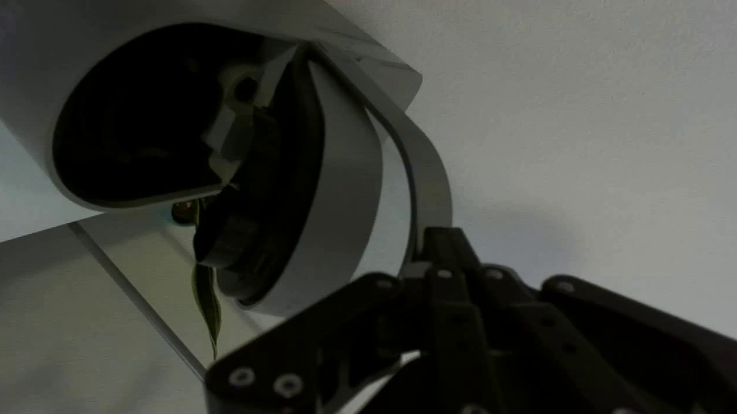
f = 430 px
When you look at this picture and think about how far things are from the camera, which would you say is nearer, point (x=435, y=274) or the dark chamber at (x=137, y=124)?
point (x=435, y=274)
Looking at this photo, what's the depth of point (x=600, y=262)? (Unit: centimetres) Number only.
66.7
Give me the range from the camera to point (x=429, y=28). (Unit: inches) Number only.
28.1
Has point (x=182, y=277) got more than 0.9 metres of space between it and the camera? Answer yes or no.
Yes.
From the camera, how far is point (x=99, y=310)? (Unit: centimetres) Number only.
104.2
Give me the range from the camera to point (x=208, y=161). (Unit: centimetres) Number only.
27.1
